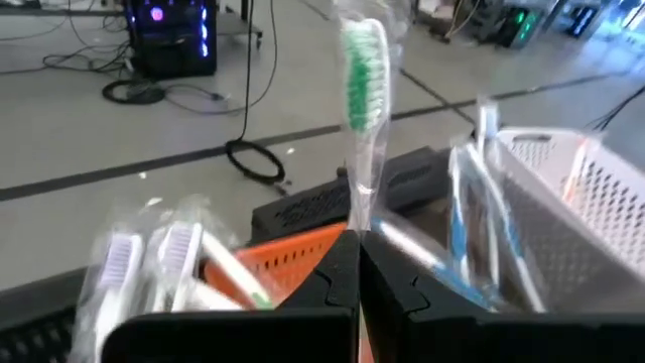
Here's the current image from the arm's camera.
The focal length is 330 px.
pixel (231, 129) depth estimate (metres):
1.80
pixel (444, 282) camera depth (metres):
0.24
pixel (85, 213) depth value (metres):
1.24
